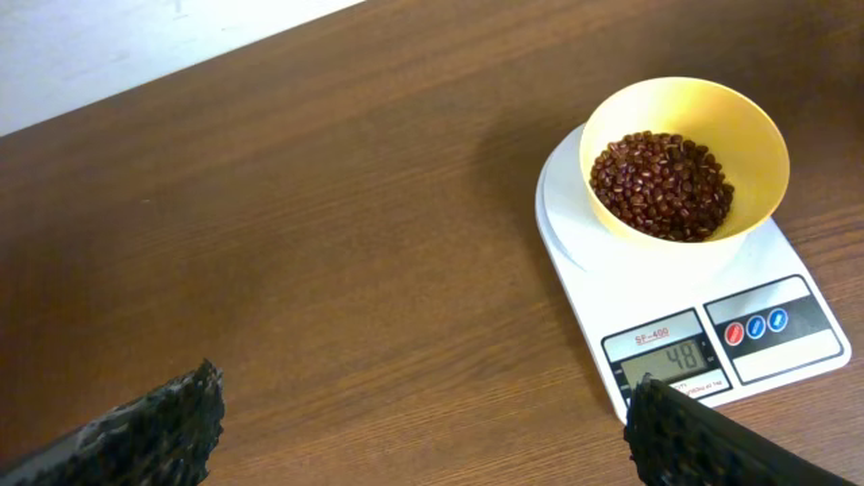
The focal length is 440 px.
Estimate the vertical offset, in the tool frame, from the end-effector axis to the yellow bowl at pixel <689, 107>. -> 0.025 m up
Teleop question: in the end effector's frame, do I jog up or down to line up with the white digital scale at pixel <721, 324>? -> down
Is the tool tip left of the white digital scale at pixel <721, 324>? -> yes
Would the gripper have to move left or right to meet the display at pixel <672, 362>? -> right
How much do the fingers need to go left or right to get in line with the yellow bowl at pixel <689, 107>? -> 0.177 m to the right
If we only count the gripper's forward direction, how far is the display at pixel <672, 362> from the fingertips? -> 0.156 m
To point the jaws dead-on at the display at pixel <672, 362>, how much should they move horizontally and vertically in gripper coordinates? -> 0.161 m to the right and 0.127 m down
